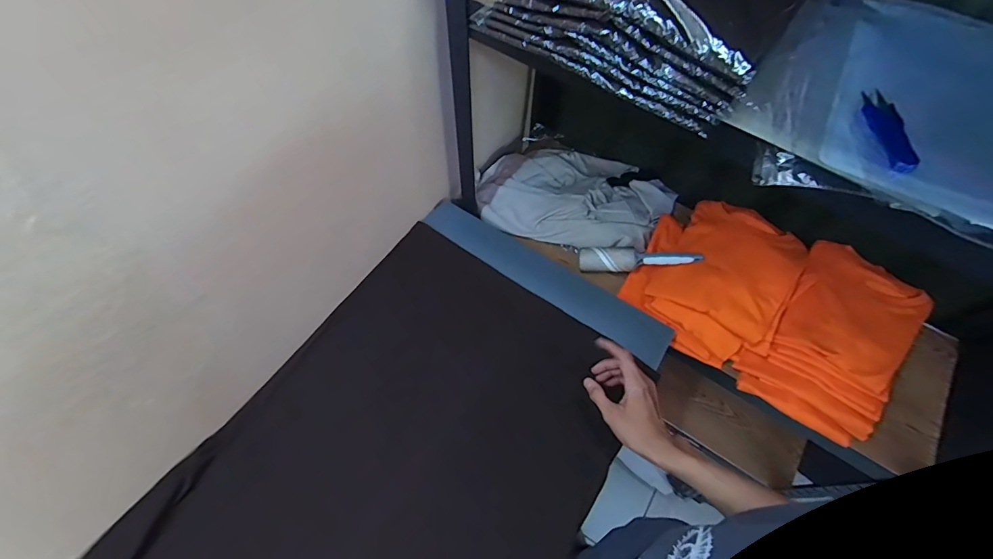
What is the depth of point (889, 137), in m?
0.39
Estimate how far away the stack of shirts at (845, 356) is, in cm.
72.9
